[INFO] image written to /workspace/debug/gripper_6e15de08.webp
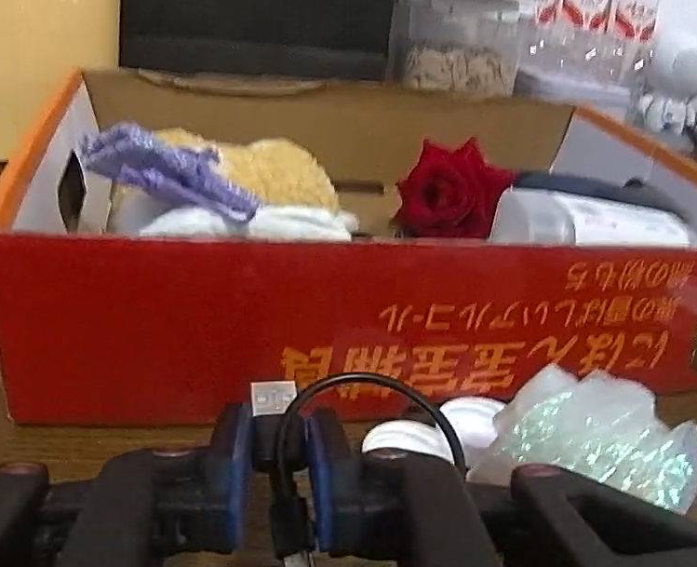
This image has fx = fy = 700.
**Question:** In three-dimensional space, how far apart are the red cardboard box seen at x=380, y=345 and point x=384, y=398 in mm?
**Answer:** 23 mm

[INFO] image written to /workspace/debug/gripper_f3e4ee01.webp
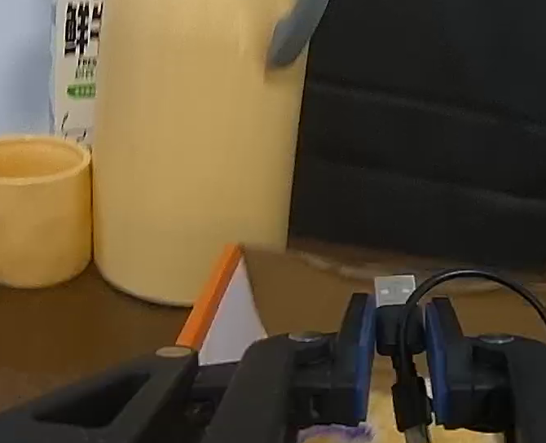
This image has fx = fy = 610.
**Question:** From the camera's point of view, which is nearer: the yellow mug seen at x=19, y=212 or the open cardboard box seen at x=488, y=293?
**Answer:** the open cardboard box

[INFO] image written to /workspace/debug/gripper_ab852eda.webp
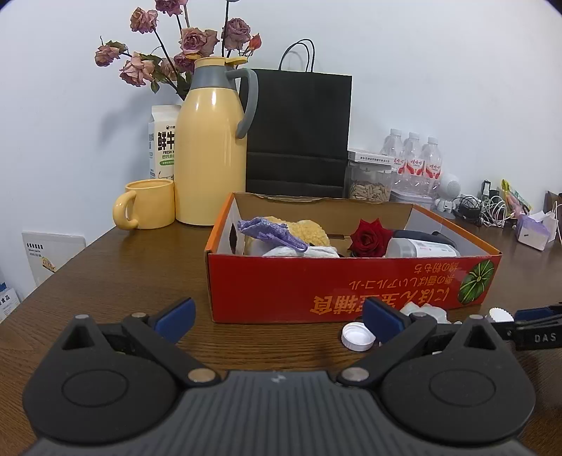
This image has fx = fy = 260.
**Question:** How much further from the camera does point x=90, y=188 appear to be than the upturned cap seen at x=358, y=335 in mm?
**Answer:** 474 mm

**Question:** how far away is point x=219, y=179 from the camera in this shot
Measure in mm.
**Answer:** 438 mm

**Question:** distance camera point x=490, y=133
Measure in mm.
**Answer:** 640 mm

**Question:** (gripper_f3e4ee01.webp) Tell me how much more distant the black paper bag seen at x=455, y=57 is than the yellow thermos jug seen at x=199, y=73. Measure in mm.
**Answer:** 106 mm

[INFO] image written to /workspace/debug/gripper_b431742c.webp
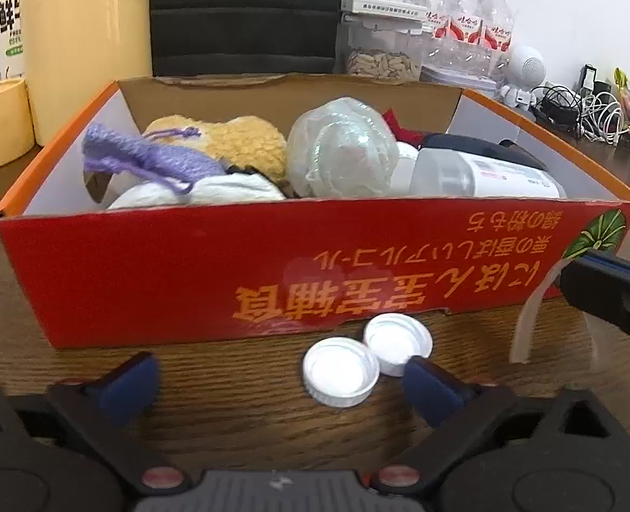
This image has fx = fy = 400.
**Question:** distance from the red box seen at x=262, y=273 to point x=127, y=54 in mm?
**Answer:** 308 mm

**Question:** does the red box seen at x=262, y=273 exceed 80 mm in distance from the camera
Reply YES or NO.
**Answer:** YES

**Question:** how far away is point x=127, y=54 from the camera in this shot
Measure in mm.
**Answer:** 321 mm

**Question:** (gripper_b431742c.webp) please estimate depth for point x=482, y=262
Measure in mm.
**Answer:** 174 mm

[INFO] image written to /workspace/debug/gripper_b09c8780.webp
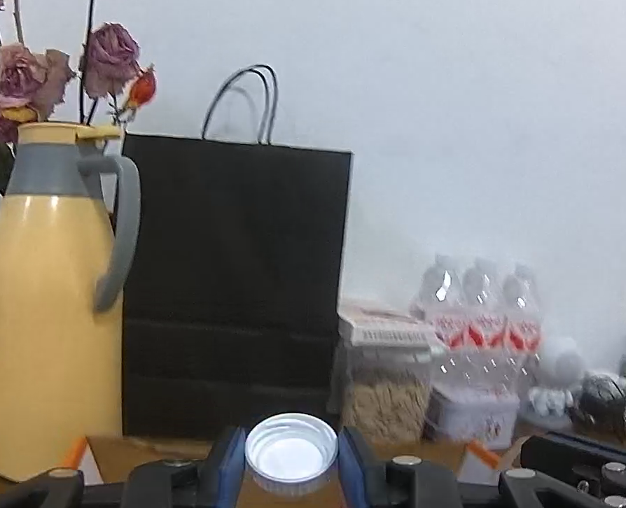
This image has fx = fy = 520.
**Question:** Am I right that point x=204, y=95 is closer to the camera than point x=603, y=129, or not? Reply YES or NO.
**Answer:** YES

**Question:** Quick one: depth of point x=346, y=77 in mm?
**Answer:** 668 mm

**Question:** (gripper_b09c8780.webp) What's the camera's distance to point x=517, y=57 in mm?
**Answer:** 707 mm

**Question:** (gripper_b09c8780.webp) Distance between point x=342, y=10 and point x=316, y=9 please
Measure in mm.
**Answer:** 35 mm

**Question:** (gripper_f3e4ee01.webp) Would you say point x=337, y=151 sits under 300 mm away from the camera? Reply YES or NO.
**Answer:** NO

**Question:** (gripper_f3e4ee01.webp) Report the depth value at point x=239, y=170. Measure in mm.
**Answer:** 365 mm

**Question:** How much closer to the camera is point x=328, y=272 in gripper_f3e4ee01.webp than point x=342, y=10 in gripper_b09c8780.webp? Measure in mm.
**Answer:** 336 mm

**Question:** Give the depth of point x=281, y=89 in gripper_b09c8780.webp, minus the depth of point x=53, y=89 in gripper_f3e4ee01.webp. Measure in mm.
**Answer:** 203 mm

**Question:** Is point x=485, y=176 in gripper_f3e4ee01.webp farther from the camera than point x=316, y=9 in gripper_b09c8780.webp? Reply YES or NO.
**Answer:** NO

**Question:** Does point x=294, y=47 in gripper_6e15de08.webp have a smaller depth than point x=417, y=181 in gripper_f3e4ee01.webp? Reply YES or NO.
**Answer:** NO

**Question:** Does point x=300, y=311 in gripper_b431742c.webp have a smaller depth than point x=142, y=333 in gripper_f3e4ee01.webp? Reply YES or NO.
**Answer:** YES

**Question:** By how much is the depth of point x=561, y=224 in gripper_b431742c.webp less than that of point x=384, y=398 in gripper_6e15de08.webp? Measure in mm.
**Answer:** 59 mm

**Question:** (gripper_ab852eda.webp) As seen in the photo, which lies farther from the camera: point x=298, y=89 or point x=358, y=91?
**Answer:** point x=358, y=91

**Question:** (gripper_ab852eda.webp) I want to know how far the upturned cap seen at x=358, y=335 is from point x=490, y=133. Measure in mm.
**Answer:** 907 mm

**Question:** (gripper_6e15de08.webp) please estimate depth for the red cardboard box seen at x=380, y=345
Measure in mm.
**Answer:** 218 mm

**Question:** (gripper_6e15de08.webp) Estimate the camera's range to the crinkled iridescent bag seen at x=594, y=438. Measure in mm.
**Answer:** 165 mm

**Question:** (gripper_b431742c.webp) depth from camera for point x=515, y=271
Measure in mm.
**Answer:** 185 mm

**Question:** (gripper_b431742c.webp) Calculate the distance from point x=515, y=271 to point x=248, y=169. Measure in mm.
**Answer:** 152 mm

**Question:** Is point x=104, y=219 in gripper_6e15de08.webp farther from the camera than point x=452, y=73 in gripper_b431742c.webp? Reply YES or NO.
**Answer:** NO

